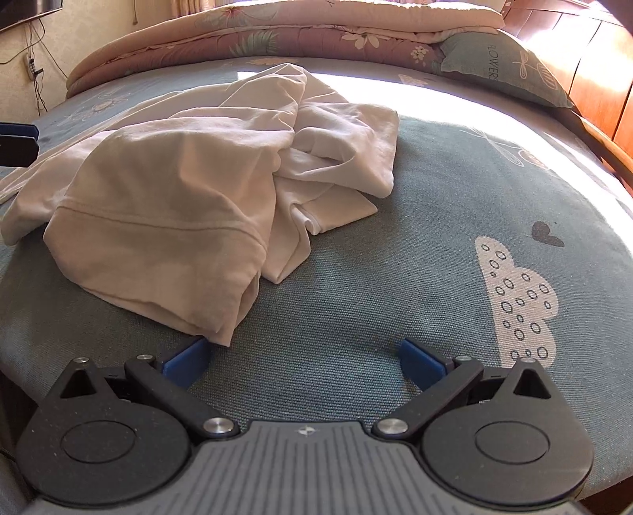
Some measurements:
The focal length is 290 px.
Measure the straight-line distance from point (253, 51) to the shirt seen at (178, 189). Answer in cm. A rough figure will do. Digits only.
93
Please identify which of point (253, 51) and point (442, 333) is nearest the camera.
point (442, 333)
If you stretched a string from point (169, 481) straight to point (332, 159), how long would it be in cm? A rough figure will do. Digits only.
23
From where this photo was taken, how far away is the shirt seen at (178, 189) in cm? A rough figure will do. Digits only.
16
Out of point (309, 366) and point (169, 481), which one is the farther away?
point (309, 366)
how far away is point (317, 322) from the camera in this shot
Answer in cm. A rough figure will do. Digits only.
16
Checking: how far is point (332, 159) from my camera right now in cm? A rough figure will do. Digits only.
22
